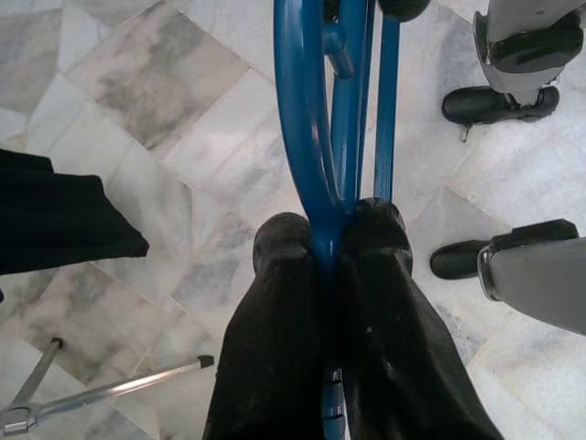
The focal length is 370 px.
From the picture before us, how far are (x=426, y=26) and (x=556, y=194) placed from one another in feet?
1.30

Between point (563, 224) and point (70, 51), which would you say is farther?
point (70, 51)

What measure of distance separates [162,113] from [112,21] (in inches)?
10.95

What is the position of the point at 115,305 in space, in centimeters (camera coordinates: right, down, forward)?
(-45.6, 20.3, 91.5)

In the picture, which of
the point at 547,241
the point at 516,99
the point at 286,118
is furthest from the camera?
the point at 516,99

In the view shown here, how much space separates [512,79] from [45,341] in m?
1.19

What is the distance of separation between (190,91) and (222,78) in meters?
0.08

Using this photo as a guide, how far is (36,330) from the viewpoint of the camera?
3.240 feet

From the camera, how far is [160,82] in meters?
0.86

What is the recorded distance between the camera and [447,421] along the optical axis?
64mm

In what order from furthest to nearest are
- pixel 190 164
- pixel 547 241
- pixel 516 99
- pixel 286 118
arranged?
pixel 190 164 > pixel 516 99 > pixel 547 241 > pixel 286 118

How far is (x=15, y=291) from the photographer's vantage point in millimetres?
1001

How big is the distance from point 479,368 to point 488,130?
0.45 meters

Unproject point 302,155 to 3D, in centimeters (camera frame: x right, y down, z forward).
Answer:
(0.1, -1.3, 6.7)

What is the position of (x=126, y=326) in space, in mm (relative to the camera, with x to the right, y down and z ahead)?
(-425, 254, 909)

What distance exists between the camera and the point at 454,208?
702 mm

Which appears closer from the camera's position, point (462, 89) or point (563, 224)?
point (563, 224)

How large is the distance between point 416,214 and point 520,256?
15.43 inches

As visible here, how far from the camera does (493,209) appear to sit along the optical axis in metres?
0.68

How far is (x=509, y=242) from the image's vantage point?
377 mm

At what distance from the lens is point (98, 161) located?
3.008ft

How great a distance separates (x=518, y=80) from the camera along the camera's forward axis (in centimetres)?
43.5

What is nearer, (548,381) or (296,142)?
(296,142)
